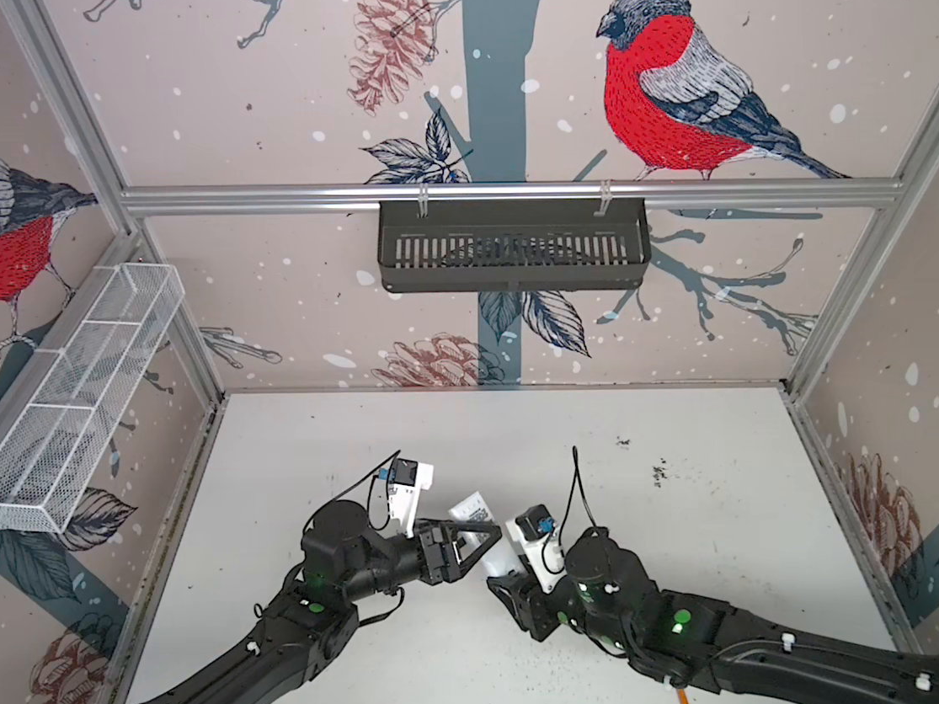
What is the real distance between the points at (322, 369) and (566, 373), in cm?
50.6
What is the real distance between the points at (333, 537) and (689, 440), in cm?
77.2
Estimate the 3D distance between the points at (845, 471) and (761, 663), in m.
0.76
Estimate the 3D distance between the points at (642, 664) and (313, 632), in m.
0.32
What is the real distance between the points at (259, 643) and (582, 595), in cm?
30.9
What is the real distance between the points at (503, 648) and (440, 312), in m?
0.63
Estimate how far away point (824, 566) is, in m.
0.98
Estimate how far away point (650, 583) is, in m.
0.60
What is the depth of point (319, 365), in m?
1.26
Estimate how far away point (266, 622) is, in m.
0.60
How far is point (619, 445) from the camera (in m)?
1.15
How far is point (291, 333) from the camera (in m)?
1.20
